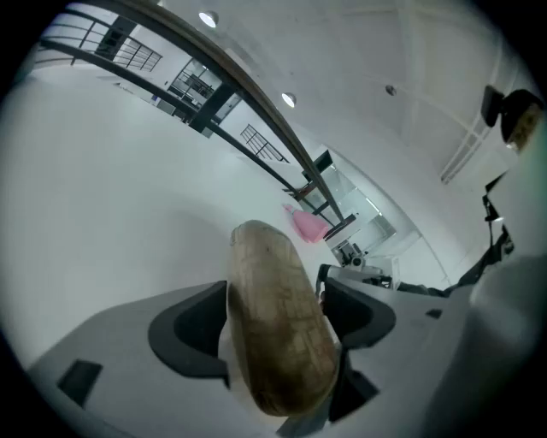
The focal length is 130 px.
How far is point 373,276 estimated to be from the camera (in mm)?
177

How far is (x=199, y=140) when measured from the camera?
32.0cm

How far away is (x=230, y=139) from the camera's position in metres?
0.535

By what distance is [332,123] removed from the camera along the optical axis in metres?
2.814

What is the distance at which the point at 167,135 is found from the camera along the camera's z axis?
20.9cm

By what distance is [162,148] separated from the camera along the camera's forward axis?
0.178 meters

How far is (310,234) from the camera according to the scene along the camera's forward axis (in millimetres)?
431

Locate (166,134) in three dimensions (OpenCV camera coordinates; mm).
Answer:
(-245, -186, 206)

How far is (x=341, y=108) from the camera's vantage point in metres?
2.437

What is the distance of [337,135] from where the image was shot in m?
2.846
